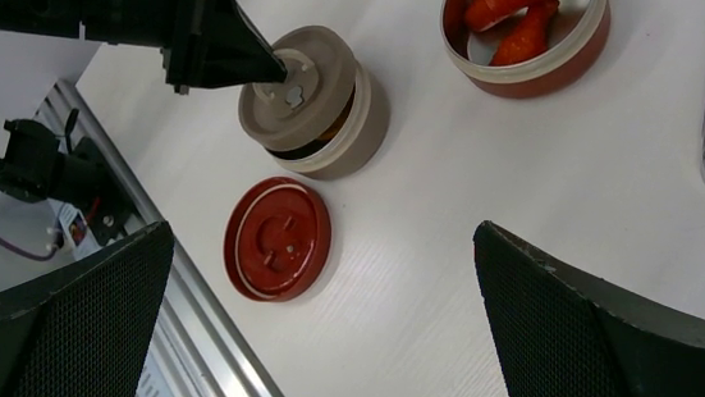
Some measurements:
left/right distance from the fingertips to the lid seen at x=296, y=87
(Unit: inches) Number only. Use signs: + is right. -1.0
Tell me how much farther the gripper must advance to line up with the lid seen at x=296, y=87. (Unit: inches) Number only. 9.3
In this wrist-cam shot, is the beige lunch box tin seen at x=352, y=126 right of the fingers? Yes.
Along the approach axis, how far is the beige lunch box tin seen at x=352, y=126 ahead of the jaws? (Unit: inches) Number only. 8.1
